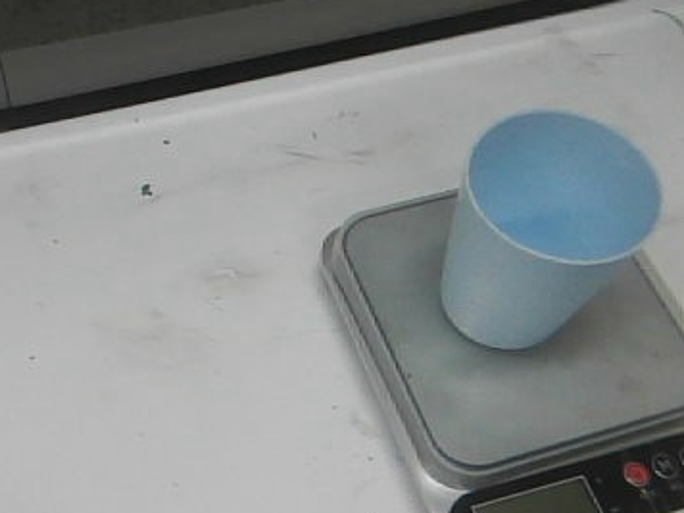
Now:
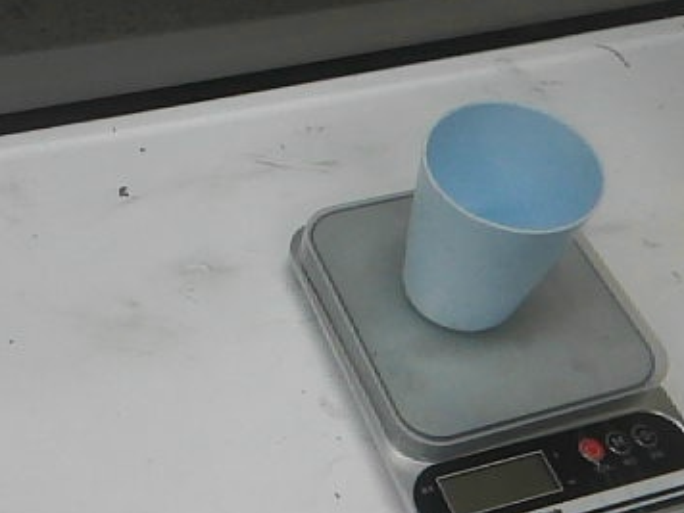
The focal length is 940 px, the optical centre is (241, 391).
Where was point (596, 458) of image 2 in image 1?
[641, 483]
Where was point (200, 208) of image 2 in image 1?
[227, 206]
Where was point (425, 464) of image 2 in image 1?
[460, 491]
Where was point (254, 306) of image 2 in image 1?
[283, 314]
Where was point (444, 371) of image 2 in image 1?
[482, 394]
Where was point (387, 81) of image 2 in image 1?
[425, 58]
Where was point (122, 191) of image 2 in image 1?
[145, 189]
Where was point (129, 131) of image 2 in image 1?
[152, 121]
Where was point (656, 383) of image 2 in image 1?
out of view
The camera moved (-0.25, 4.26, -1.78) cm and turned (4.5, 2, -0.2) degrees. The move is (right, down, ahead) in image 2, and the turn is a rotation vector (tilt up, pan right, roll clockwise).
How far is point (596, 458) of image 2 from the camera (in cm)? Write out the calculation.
In image 1: (641, 483)
Lens distortion: small
Without the rotation = (641, 483) rotated by (-4.5, -2, 0.2) degrees = (606, 558)
Disparity in y = 558 - 458 = 100 px
Pixels from centre = 558 - 391 = 167 px
Depth = (focal length * move down - pixels from centre * move ahead) / disparity = (940 * 4.26 - 167 * (-1.78)) / 100 = (4004.4 - (-297.26)) / 100 = 4301.66 / 100 = 43.0 cm
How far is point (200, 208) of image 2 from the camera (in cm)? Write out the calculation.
In image 1: (227, 206)
Lens distortion: small
Without the rotation = (227, 206) rotated by (-4.5, -2, 0.2) degrees = (195, 281)
Disparity in y = 281 - 208 = 73 px
Pixels from centre = 281 - 391 = -110 px
Depth = (focal length * move down - pixels from centre * move ahead) / disparity = (940 * 4.26 - (-110) * (-1.78)) / 73 = (4004.4 - 195.8) / 73 = 3808.6 / 73 = 52.2 cm
